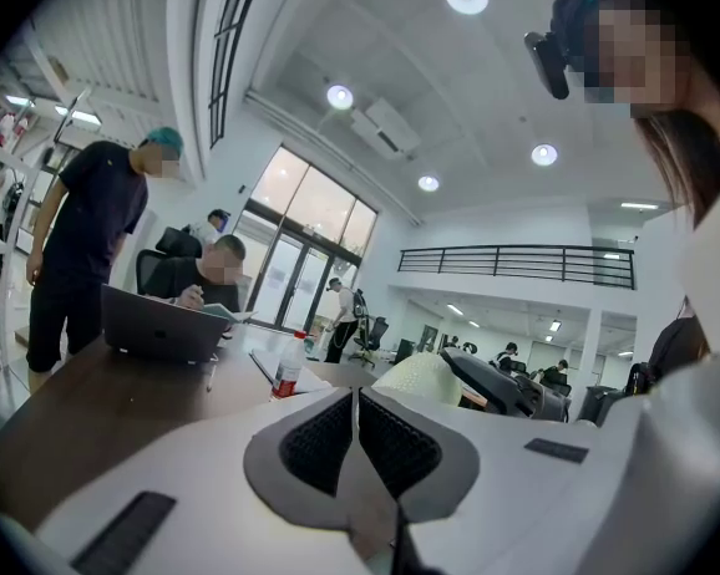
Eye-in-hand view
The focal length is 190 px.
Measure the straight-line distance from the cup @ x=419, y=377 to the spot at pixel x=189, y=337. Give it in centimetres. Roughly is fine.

53 centimetres.

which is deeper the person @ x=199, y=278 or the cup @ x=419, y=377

The person.

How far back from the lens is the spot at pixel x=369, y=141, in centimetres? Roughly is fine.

417 centimetres.

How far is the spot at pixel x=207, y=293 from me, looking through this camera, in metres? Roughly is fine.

0.81 metres.

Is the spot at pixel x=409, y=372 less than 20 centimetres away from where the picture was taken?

Yep.

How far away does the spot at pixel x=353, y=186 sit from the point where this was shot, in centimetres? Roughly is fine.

530 centimetres.

